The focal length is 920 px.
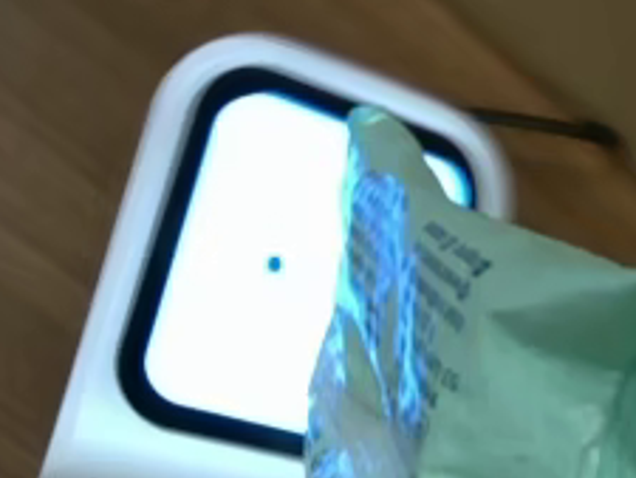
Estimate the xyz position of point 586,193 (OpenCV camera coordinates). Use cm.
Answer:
(10.4, -1.8, 34.3)

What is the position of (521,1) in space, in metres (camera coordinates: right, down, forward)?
(0.074, -0.085, 0.329)

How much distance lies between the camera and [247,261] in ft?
0.697

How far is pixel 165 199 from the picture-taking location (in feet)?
0.676

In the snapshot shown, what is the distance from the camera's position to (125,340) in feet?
0.673

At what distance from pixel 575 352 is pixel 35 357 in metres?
0.207

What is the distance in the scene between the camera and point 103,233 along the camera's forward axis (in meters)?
0.281

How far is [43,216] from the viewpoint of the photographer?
278 millimetres

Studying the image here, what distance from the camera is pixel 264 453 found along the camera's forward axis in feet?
0.700

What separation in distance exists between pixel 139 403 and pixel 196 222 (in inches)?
1.62

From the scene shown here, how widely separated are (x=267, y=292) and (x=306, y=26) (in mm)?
135

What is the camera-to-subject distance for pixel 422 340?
9.7cm

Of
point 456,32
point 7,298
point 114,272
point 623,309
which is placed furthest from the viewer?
point 456,32

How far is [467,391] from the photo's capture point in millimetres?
88

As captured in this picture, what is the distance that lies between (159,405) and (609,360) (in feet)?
0.453

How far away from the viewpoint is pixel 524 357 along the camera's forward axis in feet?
0.290

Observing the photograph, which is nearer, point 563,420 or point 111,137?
point 563,420

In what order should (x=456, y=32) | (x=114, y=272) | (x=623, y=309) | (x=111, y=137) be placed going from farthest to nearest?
1. (x=456, y=32)
2. (x=111, y=137)
3. (x=114, y=272)
4. (x=623, y=309)

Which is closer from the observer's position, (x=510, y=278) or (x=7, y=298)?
(x=510, y=278)

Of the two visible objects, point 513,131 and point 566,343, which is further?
point 513,131

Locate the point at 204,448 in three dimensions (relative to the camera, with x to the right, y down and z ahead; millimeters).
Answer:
(-24, 47, 210)

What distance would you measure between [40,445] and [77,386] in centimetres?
6.5
